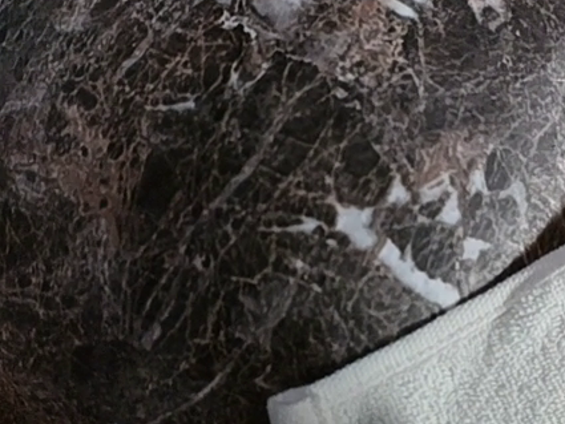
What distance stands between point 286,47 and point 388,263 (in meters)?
0.053

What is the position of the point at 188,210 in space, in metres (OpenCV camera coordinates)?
(-0.021, 0.000, 0.098)

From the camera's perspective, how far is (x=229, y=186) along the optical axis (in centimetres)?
9.8

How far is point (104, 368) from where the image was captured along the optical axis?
0.327 feet

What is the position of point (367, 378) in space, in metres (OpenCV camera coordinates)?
(0.019, 0.039, 0.100)

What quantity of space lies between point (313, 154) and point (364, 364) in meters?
0.049

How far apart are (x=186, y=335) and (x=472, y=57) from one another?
3.66 inches

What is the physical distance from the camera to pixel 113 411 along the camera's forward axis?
0.100 meters

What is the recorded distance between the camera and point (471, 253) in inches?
3.97

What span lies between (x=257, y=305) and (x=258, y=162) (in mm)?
31

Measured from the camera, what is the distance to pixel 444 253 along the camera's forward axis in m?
0.101

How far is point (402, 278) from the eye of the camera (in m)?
0.101

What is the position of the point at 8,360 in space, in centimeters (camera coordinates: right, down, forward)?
(-7.1, 3.7, 9.9)

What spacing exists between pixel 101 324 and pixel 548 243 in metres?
0.111

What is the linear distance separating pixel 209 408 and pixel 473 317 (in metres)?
0.067

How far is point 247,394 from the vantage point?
101 mm

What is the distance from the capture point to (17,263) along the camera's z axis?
97 mm

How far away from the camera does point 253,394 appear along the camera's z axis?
10.1cm
